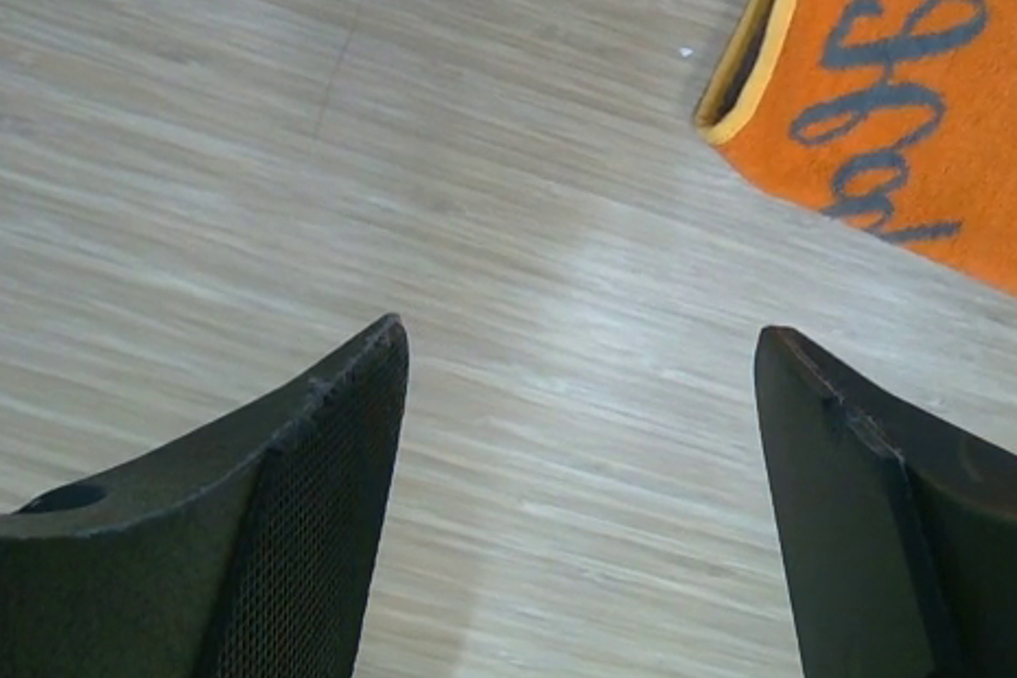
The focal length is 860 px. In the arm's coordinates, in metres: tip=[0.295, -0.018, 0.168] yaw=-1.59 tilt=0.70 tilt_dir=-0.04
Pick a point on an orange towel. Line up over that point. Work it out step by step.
Orange towel: at (972, 68)
Spot straight below the gripper: (582, 205)
Gap right in the image ≈ 0.133 m
Gap up in the image ≈ 0.049 m
Image right, in the arm's axes = (cos(yaw), sin(yaw)) = (cos(-1.59), sin(-1.59)) = (-0.019, -1.000)
Image up, in the arm's axes = (-sin(yaw), cos(yaw)) = (1.000, -0.019)
Move = gap right · image right + gap up · image up = 0.133 · (-0.019, -1.000) + 0.049 · (1.000, -0.019) = (0.046, -0.134) m
New position = tip + move = (0.295, -0.018) + (0.046, -0.134) = (0.341, -0.152) m
Length of the move = √(0.046² + (-0.134)²) = 0.142 m
Lined up already (within 0.02 m)? 0.142 ≥ 0.02, so no
